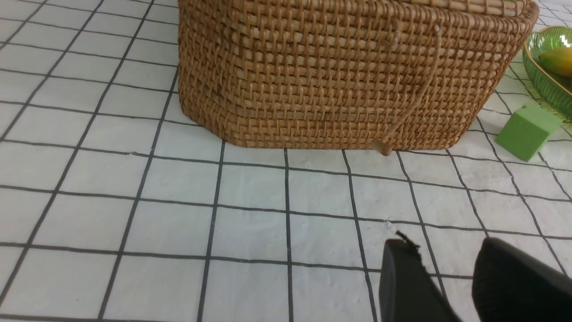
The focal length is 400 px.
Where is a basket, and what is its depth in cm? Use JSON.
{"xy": [339, 76], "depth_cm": 28.1}
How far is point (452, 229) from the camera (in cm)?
29.6
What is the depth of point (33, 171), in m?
0.271
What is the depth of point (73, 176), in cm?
27.3
